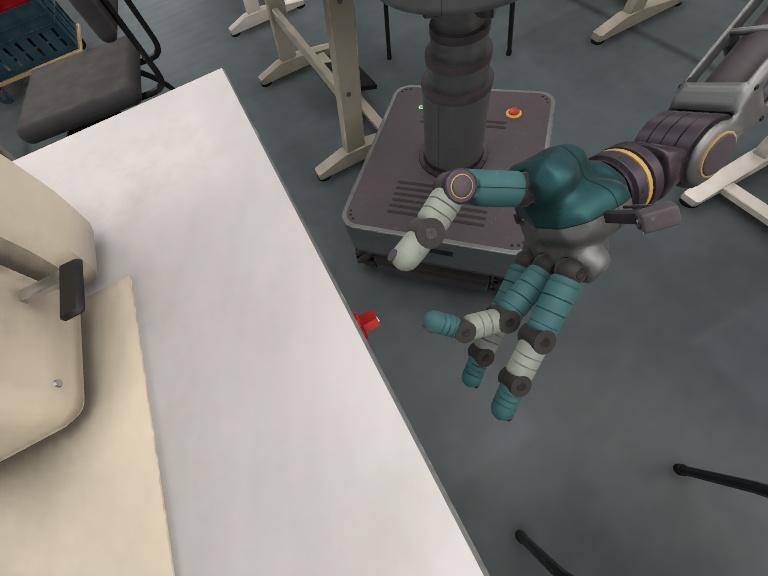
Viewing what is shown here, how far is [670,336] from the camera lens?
935 millimetres

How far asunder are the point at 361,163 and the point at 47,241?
1268 mm

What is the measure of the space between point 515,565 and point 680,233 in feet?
3.605

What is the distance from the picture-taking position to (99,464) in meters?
0.246

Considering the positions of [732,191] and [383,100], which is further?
[383,100]

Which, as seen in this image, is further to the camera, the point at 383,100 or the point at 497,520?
the point at 383,100

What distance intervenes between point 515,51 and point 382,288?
1.417m

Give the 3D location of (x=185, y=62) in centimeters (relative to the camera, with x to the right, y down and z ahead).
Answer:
(-123.6, -140.4, 204.1)

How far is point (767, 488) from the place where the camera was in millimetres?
556

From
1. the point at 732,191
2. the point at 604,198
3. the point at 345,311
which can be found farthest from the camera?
the point at 732,191

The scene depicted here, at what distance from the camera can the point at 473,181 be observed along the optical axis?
1.066 ft

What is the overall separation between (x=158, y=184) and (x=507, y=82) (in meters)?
1.638

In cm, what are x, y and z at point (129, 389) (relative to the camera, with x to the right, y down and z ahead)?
(-20.9, 8.3, 27.0)

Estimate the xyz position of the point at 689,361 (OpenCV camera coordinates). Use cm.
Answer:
(83.9, 20.2, 90.0)

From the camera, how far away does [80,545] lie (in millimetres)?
223

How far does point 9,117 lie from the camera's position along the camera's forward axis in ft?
6.746

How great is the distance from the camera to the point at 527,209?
0.374 metres

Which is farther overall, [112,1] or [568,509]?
[112,1]

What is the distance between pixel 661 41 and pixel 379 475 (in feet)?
7.168

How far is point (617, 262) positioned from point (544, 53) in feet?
3.823

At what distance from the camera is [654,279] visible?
101.4 centimetres

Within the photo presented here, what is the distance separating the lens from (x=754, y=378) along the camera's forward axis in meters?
0.860

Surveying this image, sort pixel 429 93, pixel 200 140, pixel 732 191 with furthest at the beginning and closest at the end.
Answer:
pixel 732 191 > pixel 429 93 > pixel 200 140
